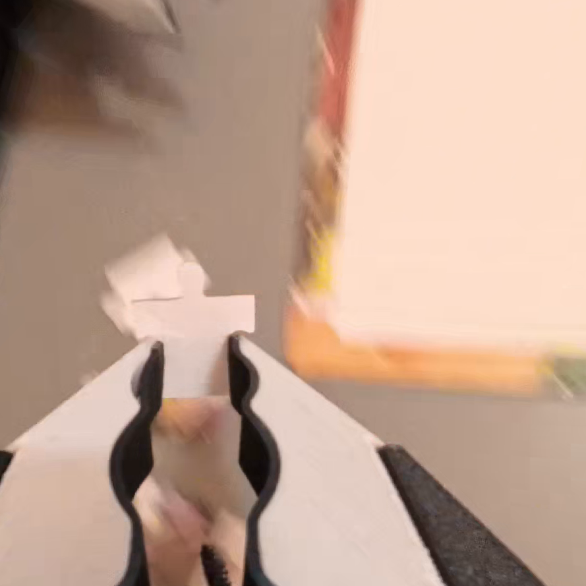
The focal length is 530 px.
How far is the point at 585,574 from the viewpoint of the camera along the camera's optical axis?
0.568ft

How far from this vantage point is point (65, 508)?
7.2 cm

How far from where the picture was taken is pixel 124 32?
0.948 ft

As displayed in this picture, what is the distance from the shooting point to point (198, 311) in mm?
147

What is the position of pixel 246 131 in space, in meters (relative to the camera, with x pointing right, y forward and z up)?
(-0.024, 0.255, 0.068)

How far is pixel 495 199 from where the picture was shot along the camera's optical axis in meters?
0.223

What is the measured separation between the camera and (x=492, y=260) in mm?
215

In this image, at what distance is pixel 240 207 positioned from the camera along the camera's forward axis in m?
0.244

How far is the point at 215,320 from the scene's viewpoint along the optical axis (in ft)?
0.486

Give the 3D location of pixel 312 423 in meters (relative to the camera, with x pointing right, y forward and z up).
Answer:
(0.003, 0.099, -0.025)

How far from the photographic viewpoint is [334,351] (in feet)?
0.702
